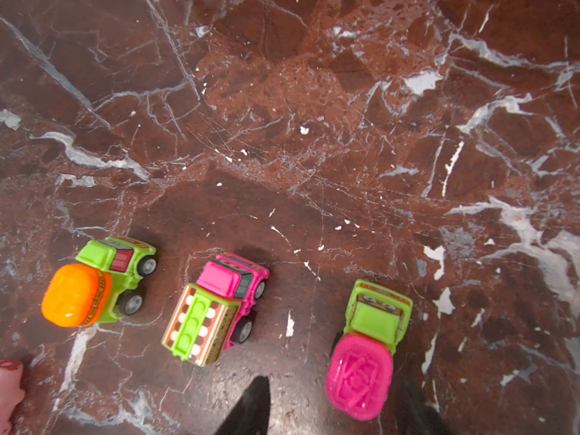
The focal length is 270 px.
How far sideways must you move the gripper to be aligned with the pink truck?
Answer: 5.2 cm to the left, roughly.
Please estimate how far the orange-drum car lies ahead of the gripper tips along its pointing axis.
Answer: 6.0 cm from the fingertips.
How far should the end effector advance along its axis to be level with the pink drum?
Answer: 1.9 cm along the approach axis.
